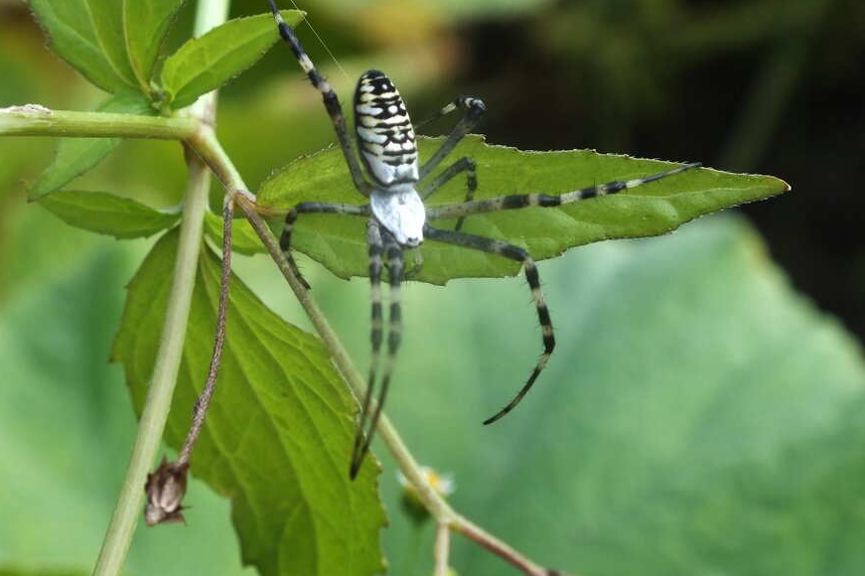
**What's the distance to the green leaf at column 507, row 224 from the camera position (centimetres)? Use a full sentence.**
The green leaf at column 507, row 224 is at a depth of 20.0 centimetres.

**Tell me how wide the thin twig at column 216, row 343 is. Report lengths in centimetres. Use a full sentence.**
From the image, the width of the thin twig at column 216, row 343 is estimated at 0.1 centimetres.

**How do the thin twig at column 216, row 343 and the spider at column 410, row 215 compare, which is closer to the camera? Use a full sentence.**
Out of the thin twig at column 216, row 343 and the spider at column 410, row 215, closest to the camera is the thin twig.

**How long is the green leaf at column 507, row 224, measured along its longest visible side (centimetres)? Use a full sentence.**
Measured along its longest side, the green leaf at column 507, row 224 is about 5.5 centimetres.

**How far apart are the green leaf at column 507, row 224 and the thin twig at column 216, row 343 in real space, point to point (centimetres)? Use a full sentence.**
The distance separating the green leaf at column 507, row 224 and the thin twig at column 216, row 343 is roughly 3.5 centimetres.

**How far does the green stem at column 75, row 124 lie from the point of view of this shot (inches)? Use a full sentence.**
Relative to the camera, the green stem at column 75, row 124 sits at a depth of 7.2 inches.

